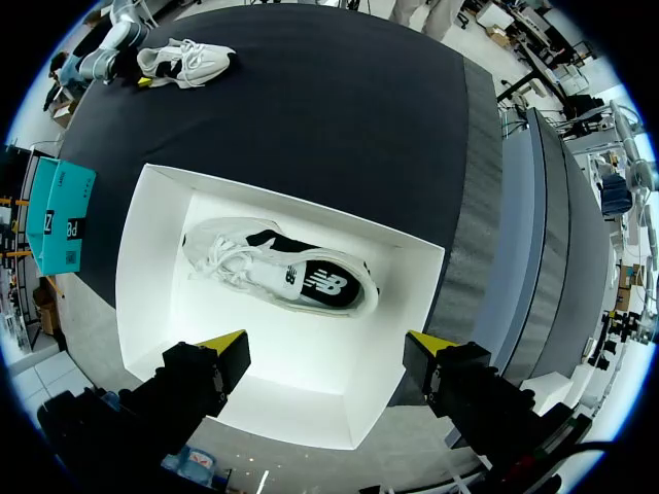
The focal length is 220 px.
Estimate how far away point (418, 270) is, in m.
0.252
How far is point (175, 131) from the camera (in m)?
0.316
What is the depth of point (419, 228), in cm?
35.6
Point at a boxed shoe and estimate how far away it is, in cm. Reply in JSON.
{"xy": [277, 273], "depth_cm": 25.8}
